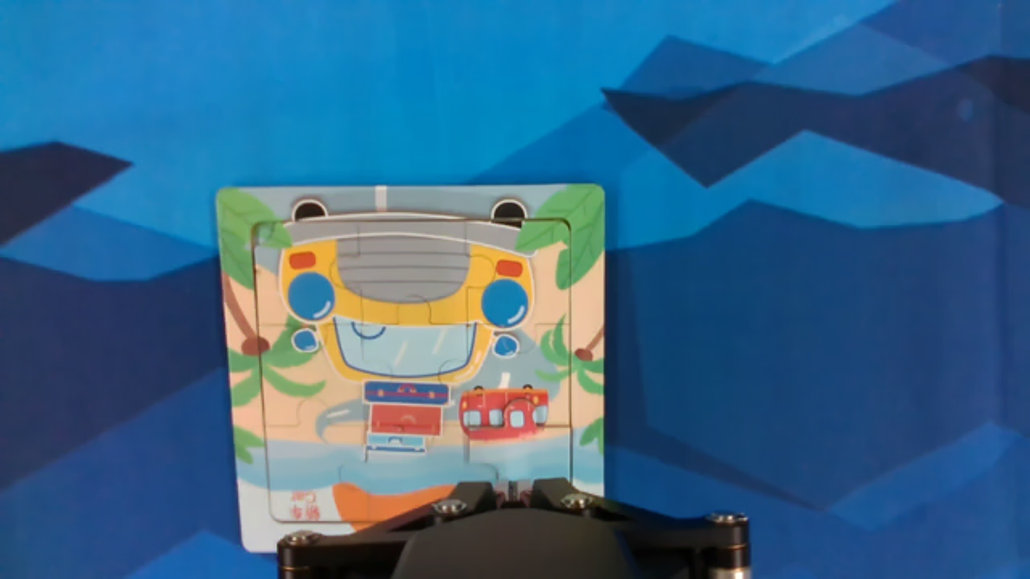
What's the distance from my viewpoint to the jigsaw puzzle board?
It's 0.285 meters away.

